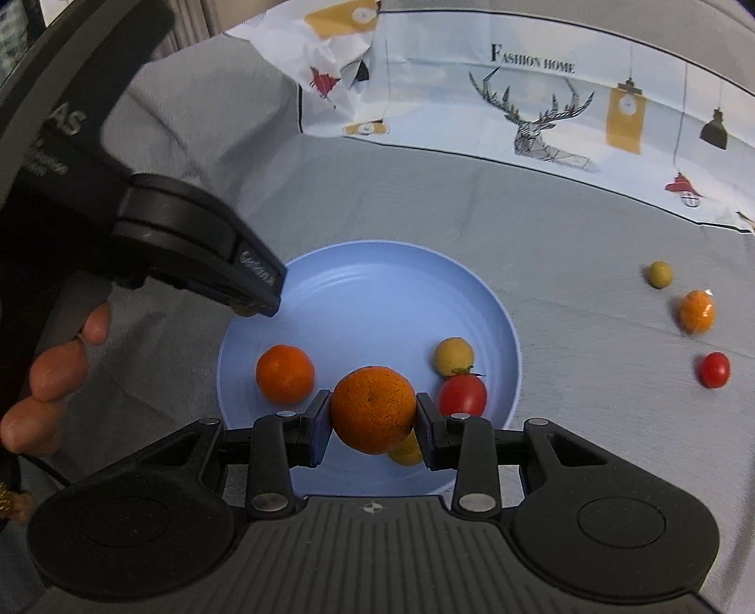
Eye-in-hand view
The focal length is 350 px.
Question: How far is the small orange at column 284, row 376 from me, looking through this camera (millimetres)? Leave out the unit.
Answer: 207

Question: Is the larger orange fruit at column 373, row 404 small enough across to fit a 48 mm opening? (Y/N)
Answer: Y

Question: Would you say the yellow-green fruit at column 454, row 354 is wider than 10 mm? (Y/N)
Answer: Y

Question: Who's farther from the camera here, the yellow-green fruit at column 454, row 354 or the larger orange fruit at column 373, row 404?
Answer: yellow-green fruit

